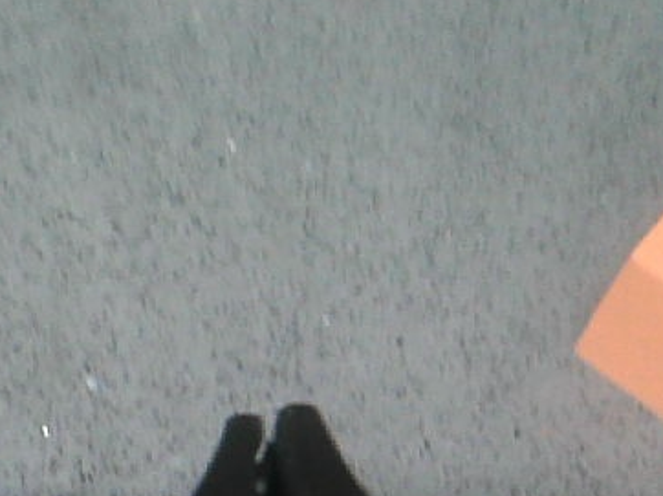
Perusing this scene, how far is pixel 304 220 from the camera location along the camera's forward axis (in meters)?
0.343

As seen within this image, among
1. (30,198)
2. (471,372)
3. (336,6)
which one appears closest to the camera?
(471,372)

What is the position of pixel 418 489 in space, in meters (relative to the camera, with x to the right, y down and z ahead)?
(0.027, 0.077, 0.292)

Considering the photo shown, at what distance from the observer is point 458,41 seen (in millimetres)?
398

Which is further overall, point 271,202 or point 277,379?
point 271,202

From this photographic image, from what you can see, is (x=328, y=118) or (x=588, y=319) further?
(x=328, y=118)

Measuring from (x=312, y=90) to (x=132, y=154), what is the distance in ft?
0.263

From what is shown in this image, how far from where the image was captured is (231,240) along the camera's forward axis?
1.100 ft

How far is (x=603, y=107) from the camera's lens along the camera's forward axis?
384 millimetres

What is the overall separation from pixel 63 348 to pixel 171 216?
0.065m

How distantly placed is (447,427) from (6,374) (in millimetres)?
149

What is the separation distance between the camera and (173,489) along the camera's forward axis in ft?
0.935

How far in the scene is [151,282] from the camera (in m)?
0.323

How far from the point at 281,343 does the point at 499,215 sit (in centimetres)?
10.0

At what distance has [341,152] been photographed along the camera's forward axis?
36.1 cm

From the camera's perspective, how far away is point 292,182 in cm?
35.2

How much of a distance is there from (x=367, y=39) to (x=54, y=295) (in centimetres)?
17.6

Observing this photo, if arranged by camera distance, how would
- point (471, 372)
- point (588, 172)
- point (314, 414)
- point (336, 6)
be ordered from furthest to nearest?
1. point (336, 6)
2. point (588, 172)
3. point (471, 372)
4. point (314, 414)

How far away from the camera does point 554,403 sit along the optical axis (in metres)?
0.311

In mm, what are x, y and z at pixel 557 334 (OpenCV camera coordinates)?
(79, 30, 325)

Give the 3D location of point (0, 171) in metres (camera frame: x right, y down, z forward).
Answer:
(-0.129, -0.030, 0.344)

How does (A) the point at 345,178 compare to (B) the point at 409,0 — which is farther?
(B) the point at 409,0

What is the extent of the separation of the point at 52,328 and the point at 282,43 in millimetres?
161
